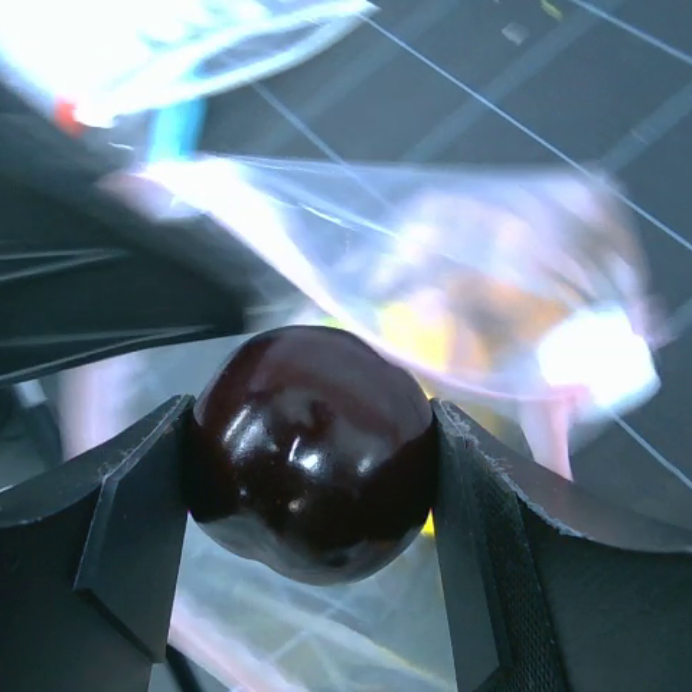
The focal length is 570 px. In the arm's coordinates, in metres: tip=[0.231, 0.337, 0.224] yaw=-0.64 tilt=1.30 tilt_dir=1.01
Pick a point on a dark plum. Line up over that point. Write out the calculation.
Dark plum: pixel (307, 433)
Going straight down, the gripper lands at: (311, 413)
Gap right in the picture ~ 0.008 m
Gap up in the picture ~ -0.013 m
Picture right, in the arm's axes = (cos(yaw), sin(yaw)) = (cos(-0.64), sin(-0.64)) = (0.802, -0.597)
Picture up, in the arm's axes = (-sin(yaw), cos(yaw)) = (0.597, 0.802)
Move = gap right * picture right + gap up * picture up = 0.008 * (0.802, -0.597) + (-0.013) * (0.597, 0.802) = (-0.001, -0.015) m
Target = tip + move = (0.231, 0.337) + (-0.001, -0.015) = (0.230, 0.322) m
Distance to move = sqrt((-0.001)**2 + (-0.015)**2) = 0.015 m
Lined up to begin with (within 0.02 m)? 0.015 < 0.02, so yes
